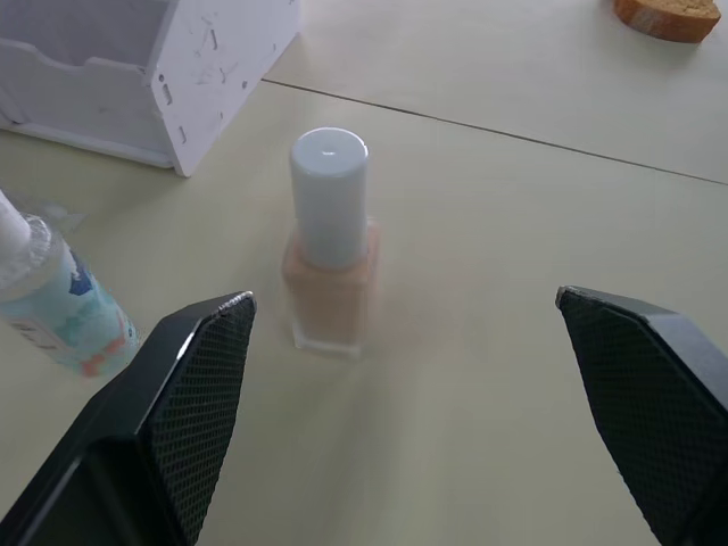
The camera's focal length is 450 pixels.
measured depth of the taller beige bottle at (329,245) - 15.4 cm
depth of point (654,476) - 6.9 cm
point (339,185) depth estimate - 13.5 cm
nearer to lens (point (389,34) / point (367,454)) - Point (367,454)
